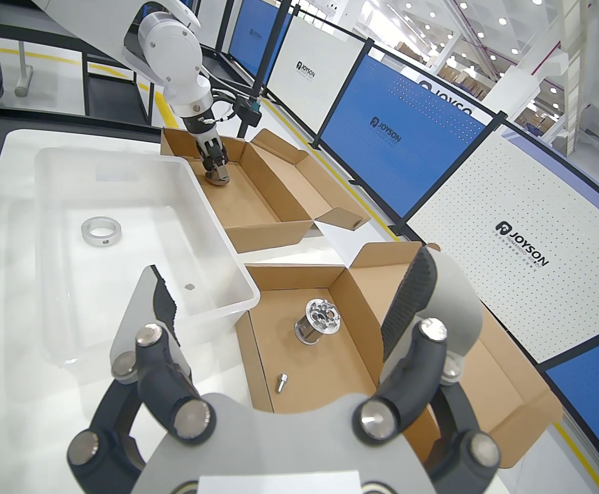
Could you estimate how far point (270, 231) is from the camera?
1.527 feet

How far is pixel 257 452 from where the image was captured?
0.05 meters

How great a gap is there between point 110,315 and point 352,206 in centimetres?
56.0

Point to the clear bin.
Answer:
(220, 257)

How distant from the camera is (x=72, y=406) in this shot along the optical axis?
22.1cm

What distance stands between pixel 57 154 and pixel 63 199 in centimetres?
7.2

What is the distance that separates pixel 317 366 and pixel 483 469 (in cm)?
32.2

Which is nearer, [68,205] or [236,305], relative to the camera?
[236,305]

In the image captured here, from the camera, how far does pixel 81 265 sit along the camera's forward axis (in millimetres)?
306

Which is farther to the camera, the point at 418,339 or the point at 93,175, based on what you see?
the point at 93,175

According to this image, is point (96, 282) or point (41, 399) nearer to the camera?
point (41, 399)

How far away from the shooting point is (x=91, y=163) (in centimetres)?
34.2

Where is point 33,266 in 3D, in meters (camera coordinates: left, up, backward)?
(0.321, -0.025, -0.278)

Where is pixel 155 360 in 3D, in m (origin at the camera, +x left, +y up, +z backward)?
(0.041, -0.033, -0.070)

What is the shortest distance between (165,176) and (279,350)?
0.34 metres

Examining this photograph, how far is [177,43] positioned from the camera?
309 mm

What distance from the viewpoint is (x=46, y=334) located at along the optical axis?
0.18 m

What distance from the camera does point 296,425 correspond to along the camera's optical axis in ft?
0.19
